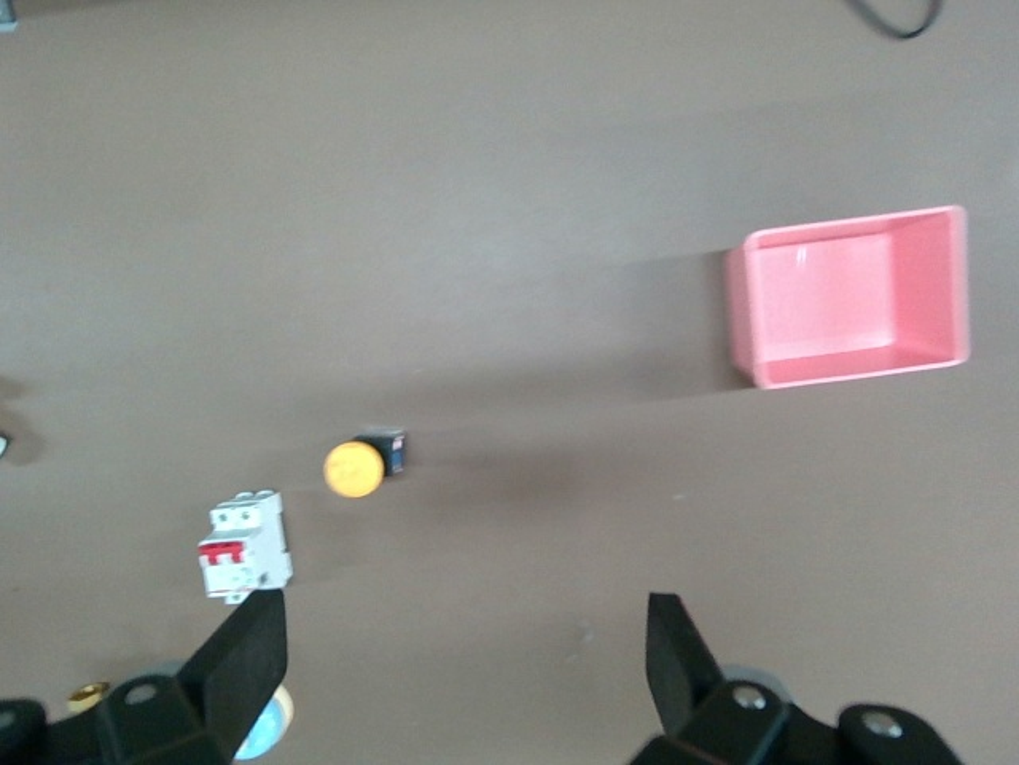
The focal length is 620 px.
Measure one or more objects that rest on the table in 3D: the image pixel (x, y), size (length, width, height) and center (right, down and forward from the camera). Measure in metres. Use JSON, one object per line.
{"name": "pink plastic bin", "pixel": [852, 298], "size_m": [0.150, 0.112, 0.068], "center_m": [0.240, -0.061, 0.453]}

